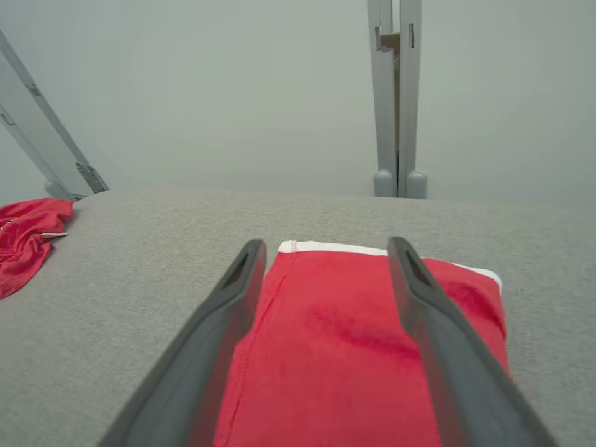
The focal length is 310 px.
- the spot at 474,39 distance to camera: 0.43 m.
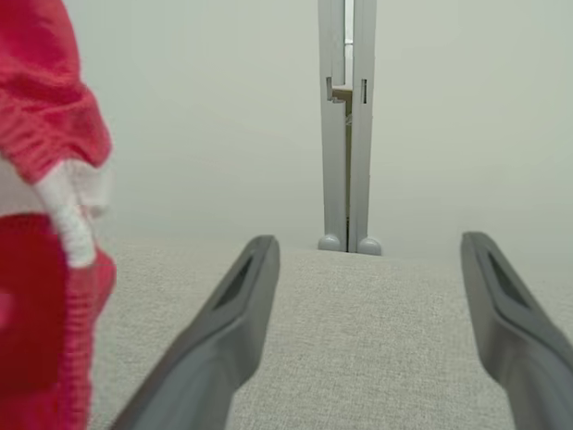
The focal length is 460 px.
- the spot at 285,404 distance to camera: 0.28 m.
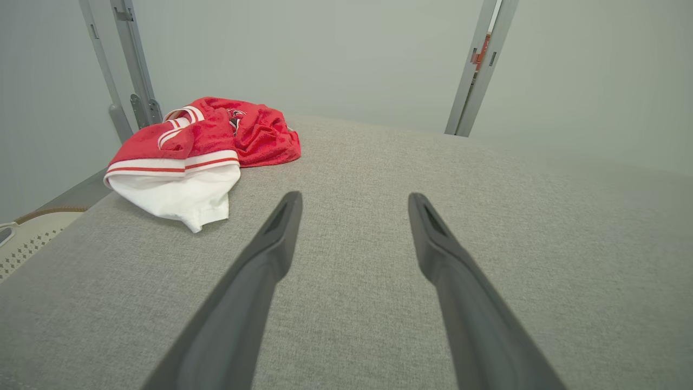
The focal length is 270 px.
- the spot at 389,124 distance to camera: 0.82 m.
